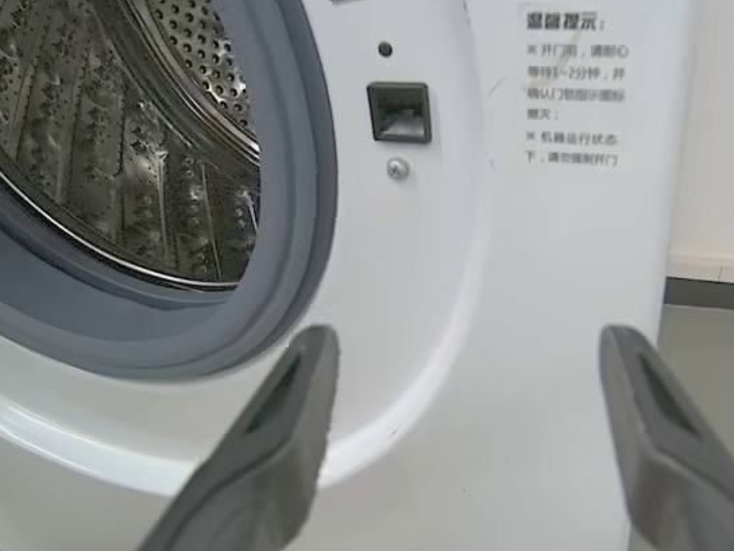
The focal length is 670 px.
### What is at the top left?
It is the perforated metal drum of a washing machine.

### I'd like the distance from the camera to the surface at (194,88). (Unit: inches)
27.3 in

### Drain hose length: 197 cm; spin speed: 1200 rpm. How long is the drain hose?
The drain hose is 197 cm long.

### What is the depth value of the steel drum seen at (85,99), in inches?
26.0 in

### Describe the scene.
A gripper with two grey fingers is in front of a white front-loading washing machine. The machine's metal drum and grey rubber seal are visible at the left, and a label with Chinese text is at the upper right. A strip of floor and a pale wall show at the right edge.

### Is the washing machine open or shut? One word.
Open

